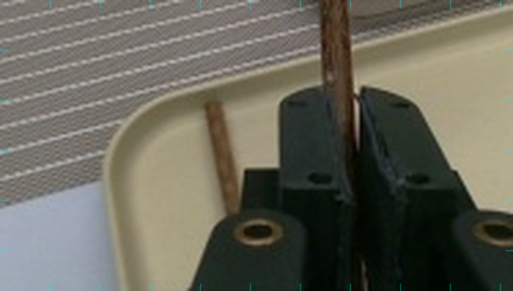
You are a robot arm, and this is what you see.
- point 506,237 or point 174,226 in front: Point 506,237
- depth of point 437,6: 27.4 centimeters
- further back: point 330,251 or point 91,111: Point 91,111
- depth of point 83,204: 22.4 centimeters
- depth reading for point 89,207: 22.4 centimeters
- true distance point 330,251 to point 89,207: 16.0 centimeters
